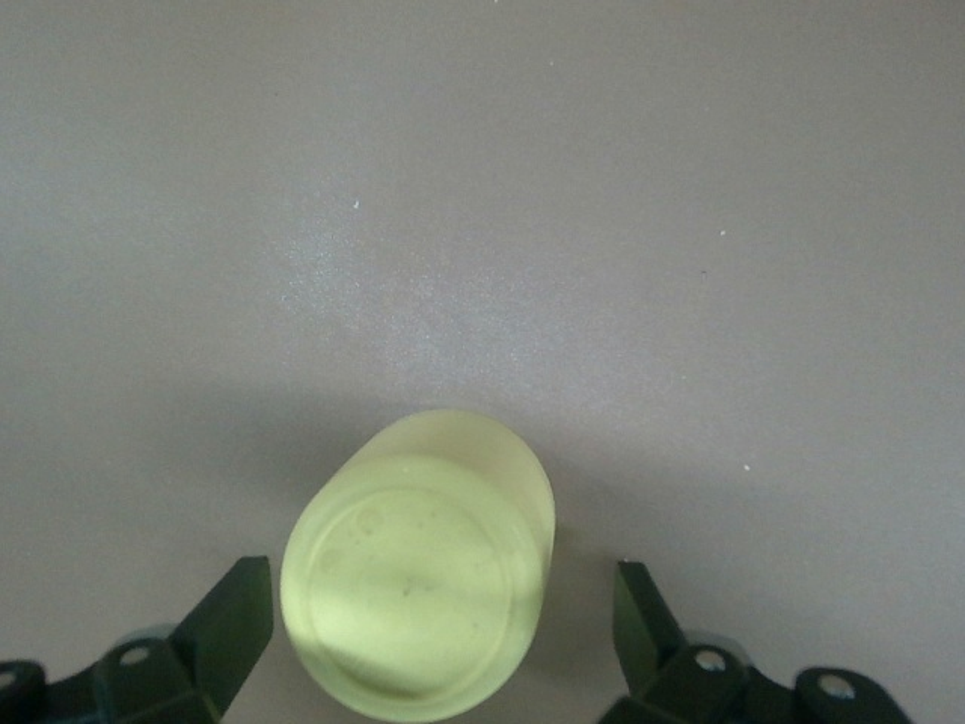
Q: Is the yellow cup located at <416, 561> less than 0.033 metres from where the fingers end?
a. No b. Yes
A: a
